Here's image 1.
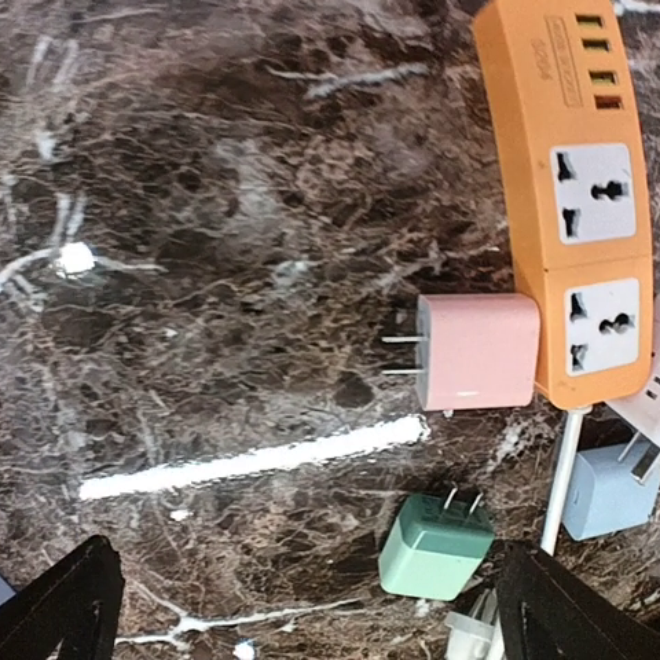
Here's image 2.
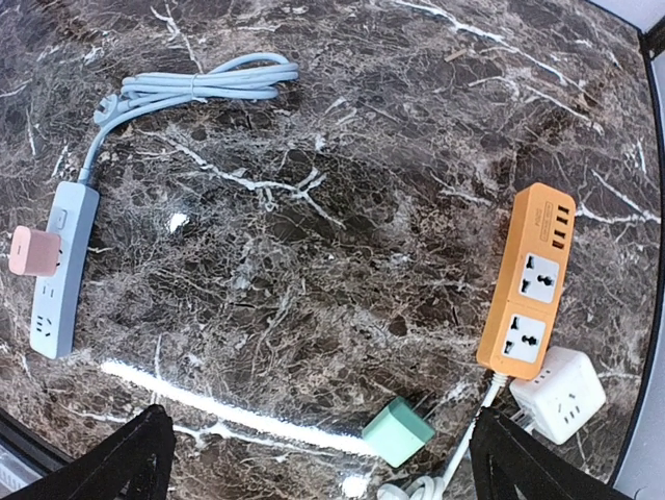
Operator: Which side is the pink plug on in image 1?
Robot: right
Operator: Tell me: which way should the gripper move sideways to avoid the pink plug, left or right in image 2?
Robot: right
